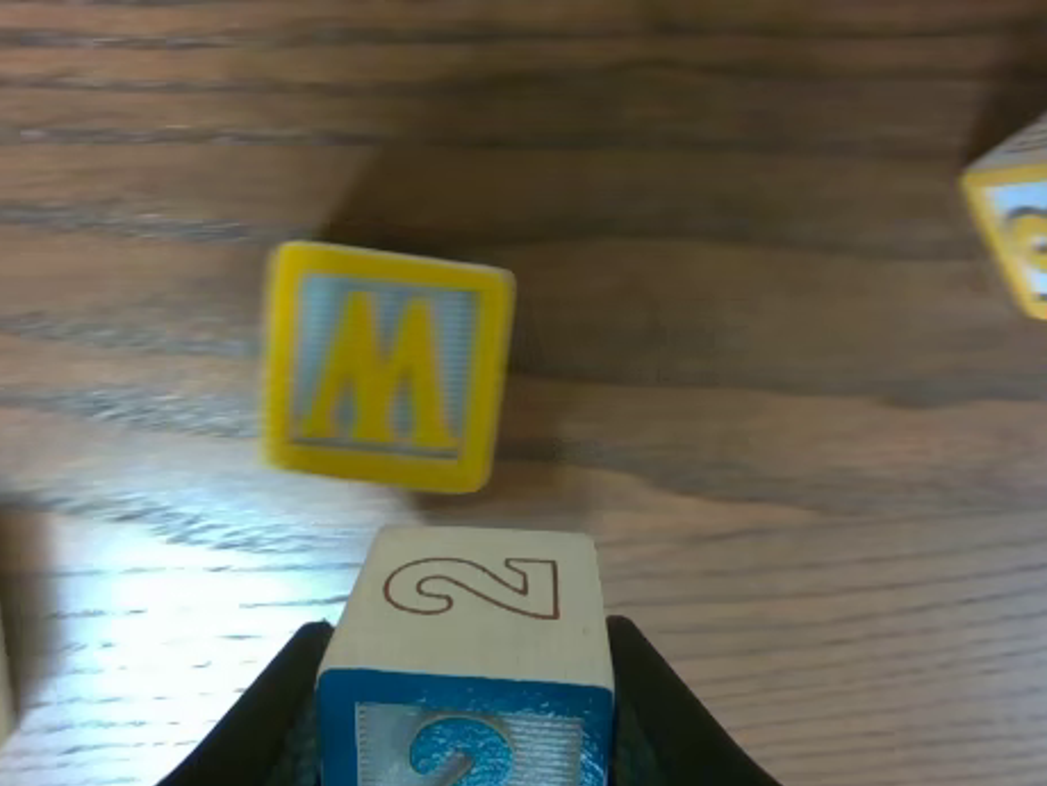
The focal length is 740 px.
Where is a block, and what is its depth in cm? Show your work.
Pixel: (465, 684)
Edge pixels: (319, 673), (611, 673)
Apparent span = 611 - 319 = 292 px
True span ≈ 2.9 cm
Distance = focal length · true span / apparent span = 740 · 2.9 / 292 = 7.3 cm
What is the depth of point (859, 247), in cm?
12.7
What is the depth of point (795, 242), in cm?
12.6
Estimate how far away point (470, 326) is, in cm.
9.5
